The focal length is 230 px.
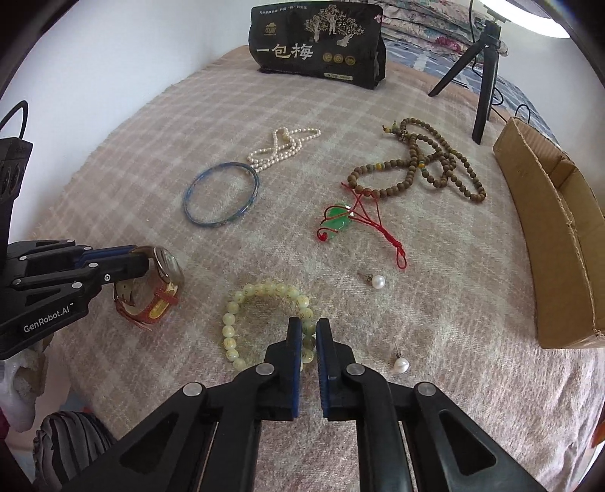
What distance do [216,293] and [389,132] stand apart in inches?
8.75

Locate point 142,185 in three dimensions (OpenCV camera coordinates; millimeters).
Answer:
(-178, -86, 200)

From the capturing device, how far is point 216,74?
0.341 m

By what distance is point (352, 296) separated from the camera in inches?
5.48

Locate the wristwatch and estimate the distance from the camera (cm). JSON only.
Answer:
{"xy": [151, 282], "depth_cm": 15.2}

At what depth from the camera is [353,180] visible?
6.74 inches

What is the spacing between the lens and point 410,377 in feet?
0.379

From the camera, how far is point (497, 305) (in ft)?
0.416

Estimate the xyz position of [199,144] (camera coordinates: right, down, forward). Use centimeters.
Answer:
(-11.8, -13.3, 21.8)

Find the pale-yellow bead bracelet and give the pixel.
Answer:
(265, 322)

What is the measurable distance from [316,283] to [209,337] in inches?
3.00

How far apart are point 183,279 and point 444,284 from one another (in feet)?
0.589

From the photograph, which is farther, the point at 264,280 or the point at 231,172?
the point at 231,172

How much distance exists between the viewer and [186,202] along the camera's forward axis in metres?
0.182

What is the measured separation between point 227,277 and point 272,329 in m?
0.047

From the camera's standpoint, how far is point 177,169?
20.3cm

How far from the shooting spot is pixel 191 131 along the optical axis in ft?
0.769

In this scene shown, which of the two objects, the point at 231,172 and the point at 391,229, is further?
the point at 231,172
